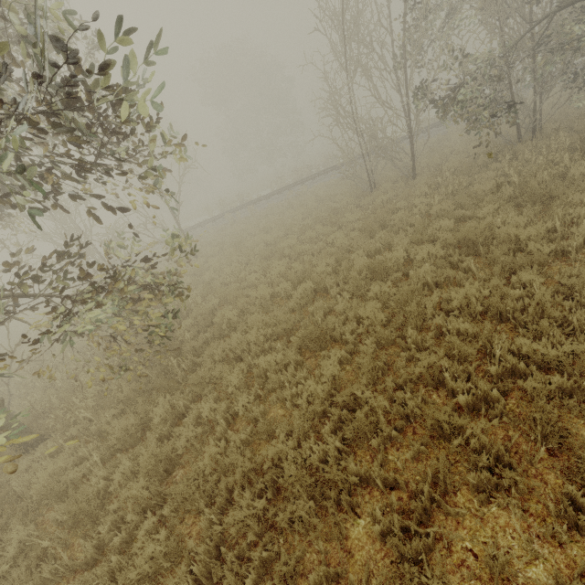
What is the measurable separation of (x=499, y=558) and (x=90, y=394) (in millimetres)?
7886

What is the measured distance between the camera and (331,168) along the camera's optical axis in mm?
24469

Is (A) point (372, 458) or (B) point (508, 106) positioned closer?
(A) point (372, 458)

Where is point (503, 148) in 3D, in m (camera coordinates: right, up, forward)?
(8.67, 5.92, 12.03)

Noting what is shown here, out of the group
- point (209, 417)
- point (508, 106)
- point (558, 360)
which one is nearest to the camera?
point (558, 360)

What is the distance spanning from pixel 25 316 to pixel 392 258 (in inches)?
1008

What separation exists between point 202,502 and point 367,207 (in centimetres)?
1198

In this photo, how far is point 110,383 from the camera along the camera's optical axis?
7.99m

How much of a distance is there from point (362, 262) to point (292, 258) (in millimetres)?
4046

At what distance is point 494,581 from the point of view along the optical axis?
2570 mm

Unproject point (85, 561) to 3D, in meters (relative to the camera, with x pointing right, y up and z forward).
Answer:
(-2.81, -3.66, 3.97)

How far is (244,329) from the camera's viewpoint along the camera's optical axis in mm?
8156

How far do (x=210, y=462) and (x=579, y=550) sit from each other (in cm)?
410

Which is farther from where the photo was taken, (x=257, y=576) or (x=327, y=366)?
(x=327, y=366)

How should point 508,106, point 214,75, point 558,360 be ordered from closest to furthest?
1. point 558,360
2. point 508,106
3. point 214,75

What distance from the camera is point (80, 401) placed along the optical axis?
728cm

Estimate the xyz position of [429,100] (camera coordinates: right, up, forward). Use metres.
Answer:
(5.24, 7.37, 11.21)

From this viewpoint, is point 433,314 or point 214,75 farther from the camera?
point 214,75

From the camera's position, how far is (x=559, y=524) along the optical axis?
2715 millimetres

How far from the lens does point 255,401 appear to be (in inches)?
208

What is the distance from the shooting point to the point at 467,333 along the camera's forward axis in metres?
4.82

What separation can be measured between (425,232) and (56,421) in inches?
410
